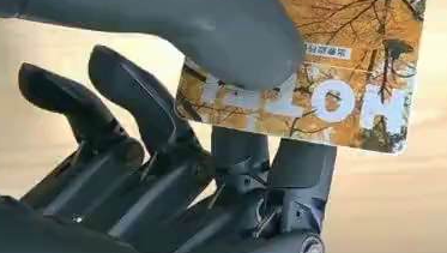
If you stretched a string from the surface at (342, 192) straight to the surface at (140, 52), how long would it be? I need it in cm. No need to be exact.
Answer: about 15 cm
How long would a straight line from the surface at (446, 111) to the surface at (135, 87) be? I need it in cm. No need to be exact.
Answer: about 21 cm
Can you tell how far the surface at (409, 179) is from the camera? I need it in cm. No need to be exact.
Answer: about 32 cm
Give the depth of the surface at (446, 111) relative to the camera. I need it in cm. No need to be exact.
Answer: about 29 cm
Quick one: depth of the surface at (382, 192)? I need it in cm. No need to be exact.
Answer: about 32 cm
